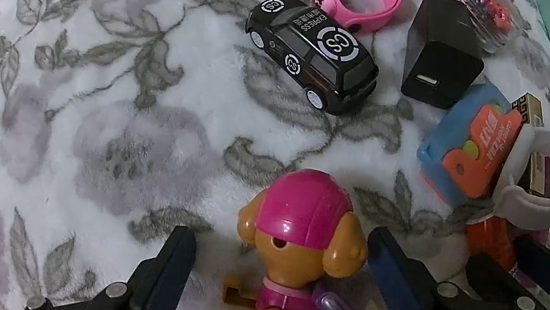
With respect to the picture, does the pink helmet head down or up to reach the black cube located at (444, 61)? Answer: up
Toward the black toy car: must the black cube located at (444, 61) shift left or right in the frame? Answer: left
Which horizontal direction does the black cube located at (444, 61) take toward the pink helmet in this image, right or left? Answer: left
To get the pink helmet to the black toy car, which way does it have to go in the frame: down or up? Answer: up
